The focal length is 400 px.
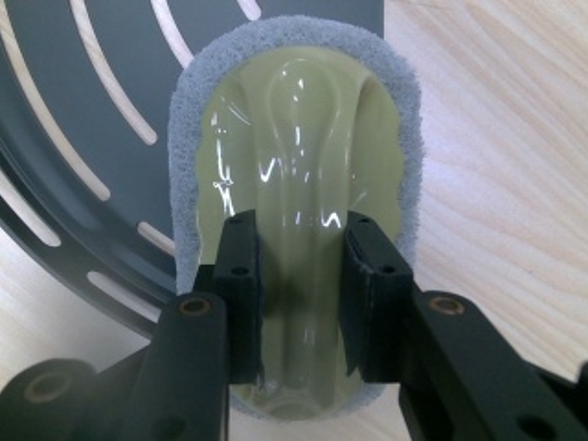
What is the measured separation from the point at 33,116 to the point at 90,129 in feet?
0.101

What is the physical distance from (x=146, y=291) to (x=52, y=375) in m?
0.169

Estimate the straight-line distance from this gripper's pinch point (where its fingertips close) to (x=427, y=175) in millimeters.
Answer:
126

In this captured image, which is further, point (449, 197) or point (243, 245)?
point (449, 197)

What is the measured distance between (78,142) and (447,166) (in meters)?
0.194

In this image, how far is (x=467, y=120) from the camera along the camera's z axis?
20.9 cm

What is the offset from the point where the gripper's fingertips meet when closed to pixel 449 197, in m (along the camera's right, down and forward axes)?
(0.082, -0.018, 0.104)

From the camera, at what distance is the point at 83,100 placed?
199mm

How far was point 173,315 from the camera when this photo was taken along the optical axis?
0.218ft

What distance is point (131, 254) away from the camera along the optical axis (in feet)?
0.703

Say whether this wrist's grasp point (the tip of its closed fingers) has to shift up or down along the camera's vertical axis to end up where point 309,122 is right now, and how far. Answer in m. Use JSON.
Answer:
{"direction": "up", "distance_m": 0.028}

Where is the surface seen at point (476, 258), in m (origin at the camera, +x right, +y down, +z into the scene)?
(0.098, 0.020, 0.224)

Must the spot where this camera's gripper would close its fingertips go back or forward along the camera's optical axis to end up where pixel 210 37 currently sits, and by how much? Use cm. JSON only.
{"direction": "forward", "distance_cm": 8.4}

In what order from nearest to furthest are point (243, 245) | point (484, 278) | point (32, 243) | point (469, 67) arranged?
point (243, 245)
point (32, 243)
point (469, 67)
point (484, 278)

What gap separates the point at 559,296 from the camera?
0.229 m

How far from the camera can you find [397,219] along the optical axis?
11.4cm

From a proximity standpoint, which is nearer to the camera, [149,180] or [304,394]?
[304,394]

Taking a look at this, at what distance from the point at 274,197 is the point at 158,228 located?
0.142 m

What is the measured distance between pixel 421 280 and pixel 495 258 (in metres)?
0.040

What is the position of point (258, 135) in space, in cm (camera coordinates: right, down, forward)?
(-0.8, -1.9, 8.9)

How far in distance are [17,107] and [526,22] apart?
0.258m

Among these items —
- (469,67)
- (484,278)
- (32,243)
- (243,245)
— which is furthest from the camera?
(484,278)

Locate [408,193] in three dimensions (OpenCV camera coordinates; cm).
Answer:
(3.2, -0.7, 11.5)

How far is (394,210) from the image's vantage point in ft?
0.359

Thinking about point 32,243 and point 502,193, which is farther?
point 502,193

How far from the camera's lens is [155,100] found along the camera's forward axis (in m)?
0.201

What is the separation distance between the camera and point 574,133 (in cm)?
21.2
